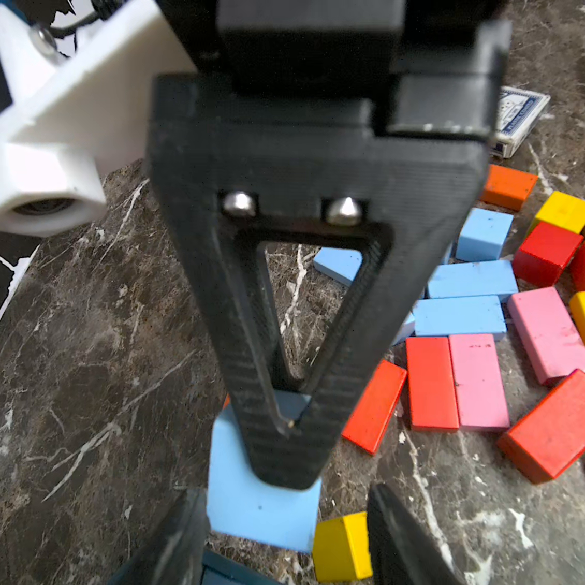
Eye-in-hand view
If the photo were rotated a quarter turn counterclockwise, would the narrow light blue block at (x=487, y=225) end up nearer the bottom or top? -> top
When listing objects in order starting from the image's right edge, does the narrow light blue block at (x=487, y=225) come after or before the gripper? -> before
